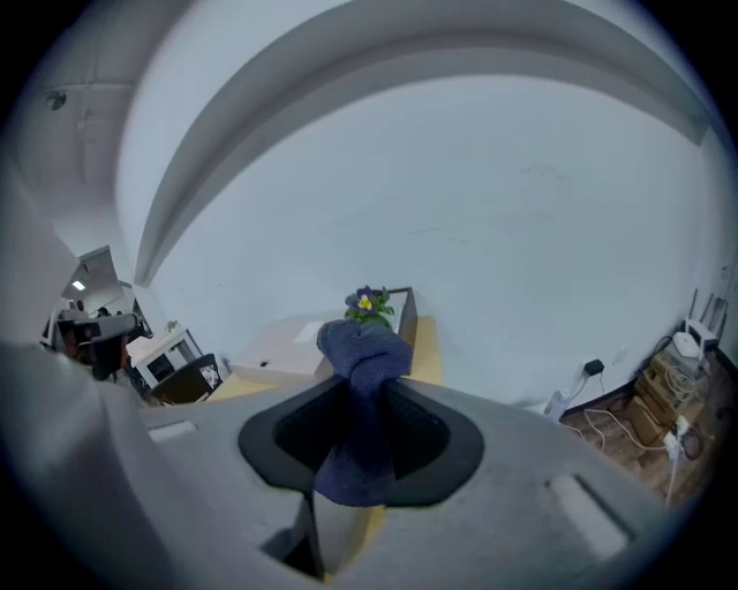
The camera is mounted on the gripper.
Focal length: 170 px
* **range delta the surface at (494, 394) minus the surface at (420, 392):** 428 millimetres.
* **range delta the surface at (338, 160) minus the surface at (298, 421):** 299 millimetres.
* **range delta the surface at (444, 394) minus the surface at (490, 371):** -400 millimetres.
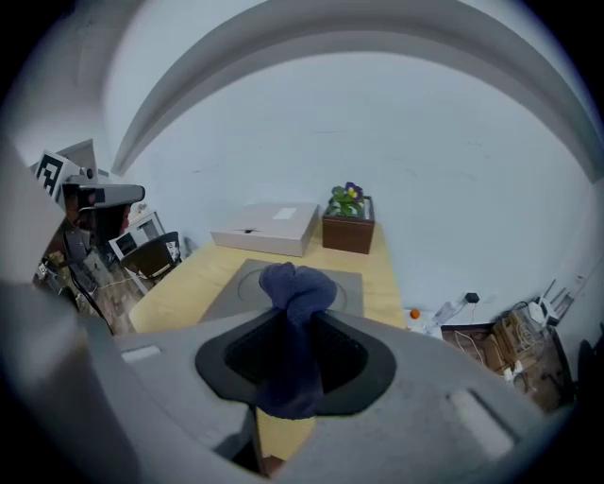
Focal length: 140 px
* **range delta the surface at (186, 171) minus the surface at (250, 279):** 409 millimetres.
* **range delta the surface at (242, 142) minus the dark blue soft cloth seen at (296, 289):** 390 millimetres.
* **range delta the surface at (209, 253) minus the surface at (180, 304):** 162 millimetres.
